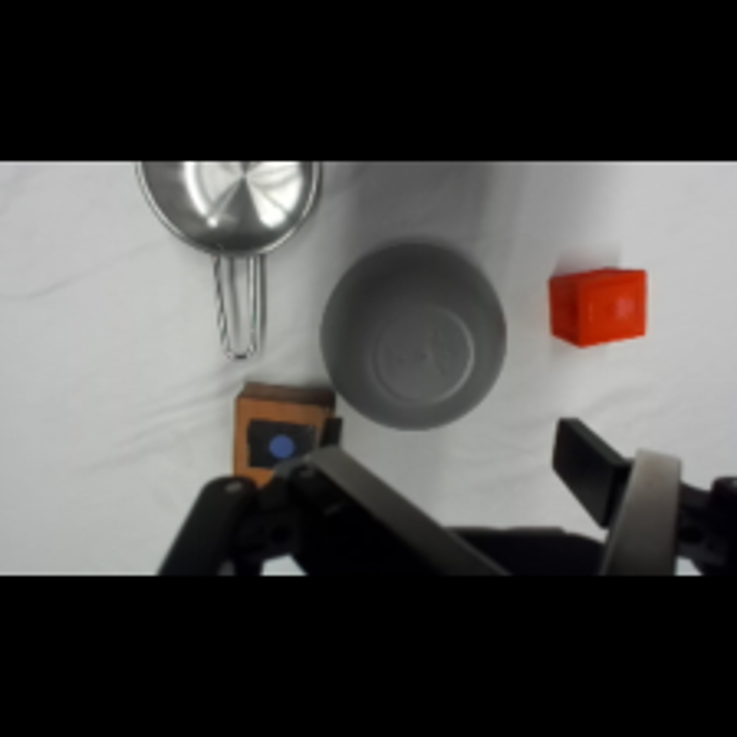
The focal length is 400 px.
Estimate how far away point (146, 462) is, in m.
0.41
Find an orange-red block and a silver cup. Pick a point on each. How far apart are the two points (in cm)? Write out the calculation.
Orange-red block: pixel (597, 307), depth ≈ 34.1 cm
Silver cup: pixel (231, 202), depth ≈ 34.5 cm
Offset across the image ≈ 32.8 cm
Depth offset = 34.5 − 34.1 = 0.4 cm
Distance = √(offset across the image² + depth offset²) = √(32.8² + 0.4²) = 32.8 cm
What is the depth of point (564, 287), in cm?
36.0
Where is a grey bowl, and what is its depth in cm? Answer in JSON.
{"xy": [412, 333], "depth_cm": 32.8}
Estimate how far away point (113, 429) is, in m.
0.40
